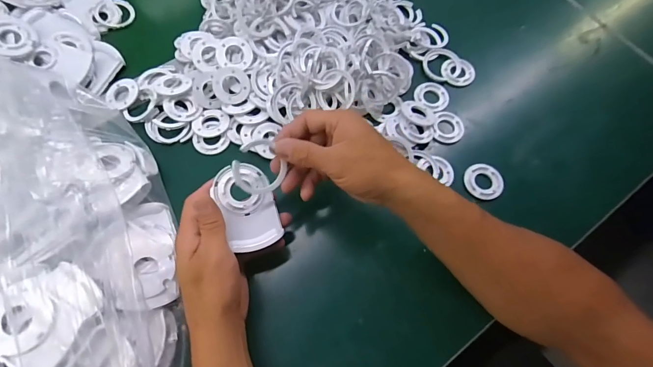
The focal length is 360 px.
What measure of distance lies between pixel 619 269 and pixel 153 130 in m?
1.28

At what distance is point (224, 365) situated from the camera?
0.952ft

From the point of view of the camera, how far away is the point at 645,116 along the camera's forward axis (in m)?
0.57

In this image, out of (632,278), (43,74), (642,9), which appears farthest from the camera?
(642,9)

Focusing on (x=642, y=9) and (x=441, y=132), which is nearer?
(x=441, y=132)

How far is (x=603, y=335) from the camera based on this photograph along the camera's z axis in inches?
11.26

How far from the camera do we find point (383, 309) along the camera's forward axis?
0.36m

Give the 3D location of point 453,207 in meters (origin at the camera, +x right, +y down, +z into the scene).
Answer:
(0.107, 0.020, 0.301)

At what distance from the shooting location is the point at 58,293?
31.5cm

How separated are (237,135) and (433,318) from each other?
0.30 m

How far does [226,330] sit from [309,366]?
4.07 inches

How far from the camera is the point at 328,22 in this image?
1.586 ft

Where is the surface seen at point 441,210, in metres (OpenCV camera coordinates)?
(0.096, 0.023, 0.300)

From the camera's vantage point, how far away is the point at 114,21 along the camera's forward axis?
0.51 meters

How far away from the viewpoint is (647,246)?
96.5 cm

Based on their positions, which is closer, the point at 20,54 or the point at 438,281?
the point at 438,281

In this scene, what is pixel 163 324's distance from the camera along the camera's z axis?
339 millimetres

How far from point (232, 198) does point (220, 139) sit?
0.12 meters

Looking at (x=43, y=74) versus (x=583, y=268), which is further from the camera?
(x=43, y=74)

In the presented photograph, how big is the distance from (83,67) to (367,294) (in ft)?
1.41

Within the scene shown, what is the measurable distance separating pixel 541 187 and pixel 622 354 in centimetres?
20.2

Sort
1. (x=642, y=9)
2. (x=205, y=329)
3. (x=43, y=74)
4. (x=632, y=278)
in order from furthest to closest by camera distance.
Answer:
(x=642, y=9) > (x=632, y=278) > (x=43, y=74) > (x=205, y=329)

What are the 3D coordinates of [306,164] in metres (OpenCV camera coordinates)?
(-0.018, -0.017, 0.320)
